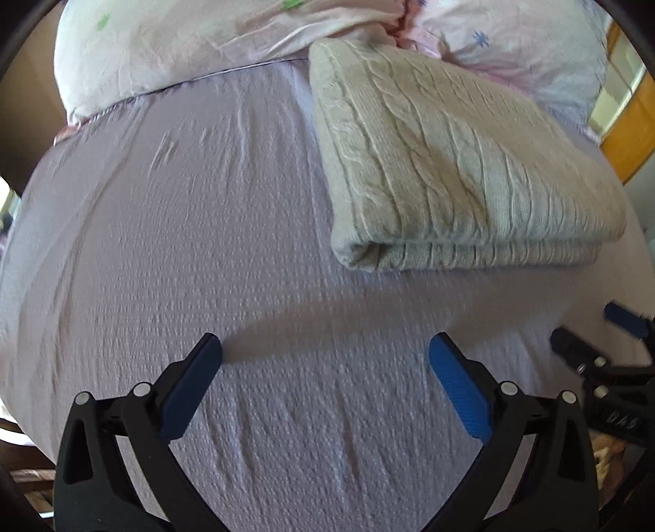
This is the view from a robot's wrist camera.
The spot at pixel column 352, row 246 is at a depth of 9.5 cm.
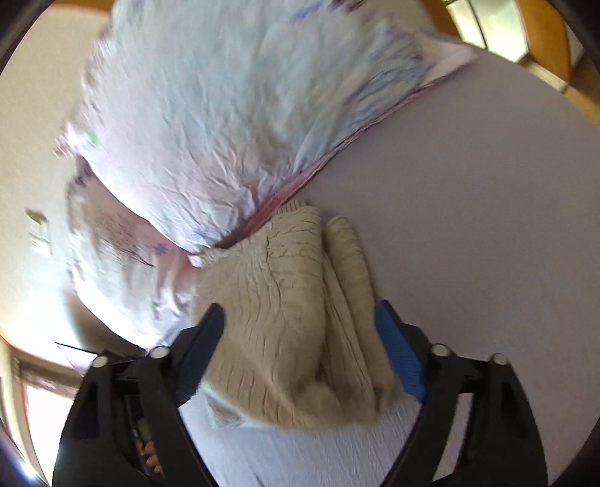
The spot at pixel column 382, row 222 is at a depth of 18.7 cm.
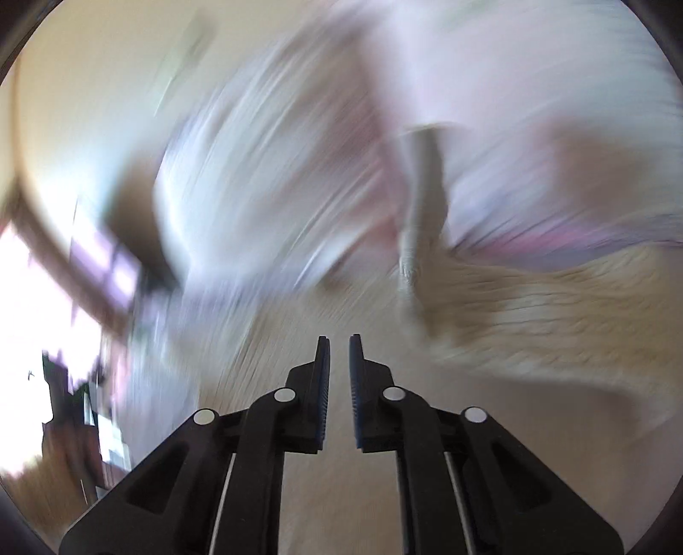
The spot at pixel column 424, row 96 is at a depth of 19.3 cm.
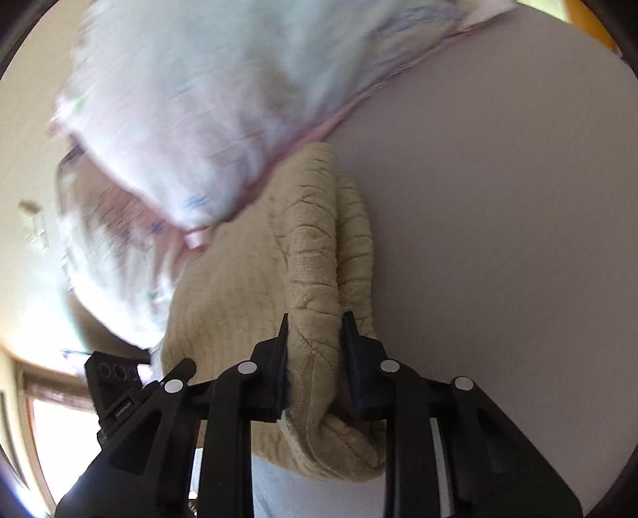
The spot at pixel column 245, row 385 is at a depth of 7.3 cm.
